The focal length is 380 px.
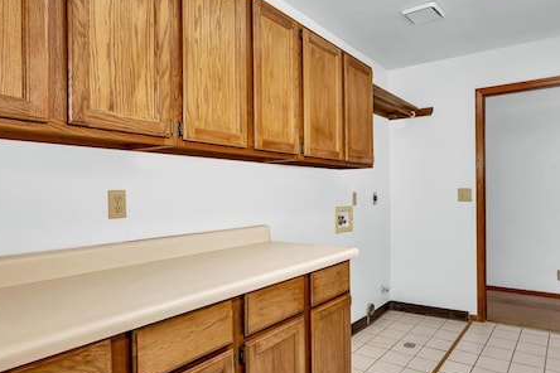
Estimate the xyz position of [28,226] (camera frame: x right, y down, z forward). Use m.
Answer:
(-0.87, 0.14, 1.43)

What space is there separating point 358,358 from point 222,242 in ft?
4.63

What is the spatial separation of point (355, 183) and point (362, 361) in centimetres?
138

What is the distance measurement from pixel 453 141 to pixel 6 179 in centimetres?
316

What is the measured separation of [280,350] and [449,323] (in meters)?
2.32

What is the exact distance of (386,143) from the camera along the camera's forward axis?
3628mm

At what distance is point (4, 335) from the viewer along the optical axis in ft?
2.96

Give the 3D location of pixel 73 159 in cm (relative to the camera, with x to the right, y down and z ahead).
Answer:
(-77, -10, 155)

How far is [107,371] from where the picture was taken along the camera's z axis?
1000 millimetres

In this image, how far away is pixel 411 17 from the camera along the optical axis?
2571mm

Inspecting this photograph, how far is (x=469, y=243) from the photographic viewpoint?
318cm

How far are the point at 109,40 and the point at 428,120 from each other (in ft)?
9.47

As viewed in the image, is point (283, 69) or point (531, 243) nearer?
point (283, 69)

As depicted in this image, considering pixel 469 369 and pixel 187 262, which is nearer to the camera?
pixel 187 262

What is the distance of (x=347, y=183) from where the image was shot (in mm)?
3040

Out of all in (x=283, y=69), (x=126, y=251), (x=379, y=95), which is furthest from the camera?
(x=379, y=95)

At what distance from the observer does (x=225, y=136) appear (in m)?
1.67

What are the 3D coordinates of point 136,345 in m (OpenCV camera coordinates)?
(-0.38, 0.43, 1.05)

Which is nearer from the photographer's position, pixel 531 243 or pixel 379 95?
pixel 379 95

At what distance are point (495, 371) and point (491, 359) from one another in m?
0.16

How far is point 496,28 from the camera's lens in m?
2.69

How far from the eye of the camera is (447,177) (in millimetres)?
3326

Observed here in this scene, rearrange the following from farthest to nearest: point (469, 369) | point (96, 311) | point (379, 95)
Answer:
point (379, 95) → point (469, 369) → point (96, 311)
